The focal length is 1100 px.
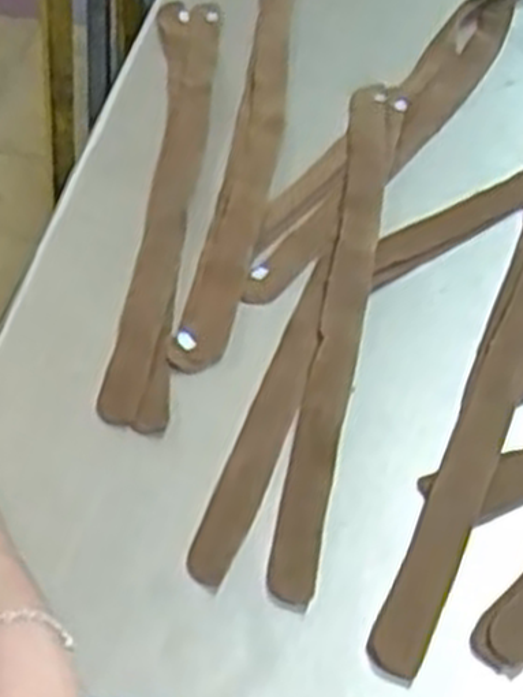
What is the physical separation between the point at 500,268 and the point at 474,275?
12 mm

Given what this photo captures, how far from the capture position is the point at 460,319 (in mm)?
480

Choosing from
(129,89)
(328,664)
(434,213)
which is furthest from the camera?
(129,89)

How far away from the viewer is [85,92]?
1581 mm

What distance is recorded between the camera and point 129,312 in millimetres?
483

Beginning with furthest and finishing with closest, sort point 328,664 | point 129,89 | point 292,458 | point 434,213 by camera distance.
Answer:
point 129,89 > point 434,213 > point 292,458 > point 328,664

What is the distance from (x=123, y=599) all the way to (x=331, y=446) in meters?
0.102

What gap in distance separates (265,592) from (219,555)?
2.2cm

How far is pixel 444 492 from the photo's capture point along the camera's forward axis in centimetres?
41.7

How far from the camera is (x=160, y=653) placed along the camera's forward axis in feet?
1.206

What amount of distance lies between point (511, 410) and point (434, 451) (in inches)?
1.57

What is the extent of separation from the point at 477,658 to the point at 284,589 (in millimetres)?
69

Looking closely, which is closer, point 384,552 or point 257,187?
point 384,552

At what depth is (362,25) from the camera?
64.0 centimetres

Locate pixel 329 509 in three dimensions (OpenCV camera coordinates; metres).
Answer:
(0.026, 0.061, 0.411)

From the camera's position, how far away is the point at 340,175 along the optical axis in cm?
55.0

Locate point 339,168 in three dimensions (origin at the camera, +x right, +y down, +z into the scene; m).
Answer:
(0.039, -0.089, 0.556)

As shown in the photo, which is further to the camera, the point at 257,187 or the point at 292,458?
the point at 257,187

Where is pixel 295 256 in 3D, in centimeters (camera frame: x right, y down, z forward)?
(1.5, -4.1, 50.6)

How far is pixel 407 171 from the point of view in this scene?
1.789 ft

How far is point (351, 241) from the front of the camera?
51.0cm

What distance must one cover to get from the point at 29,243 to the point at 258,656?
4.510 feet

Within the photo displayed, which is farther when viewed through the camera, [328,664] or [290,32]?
[290,32]
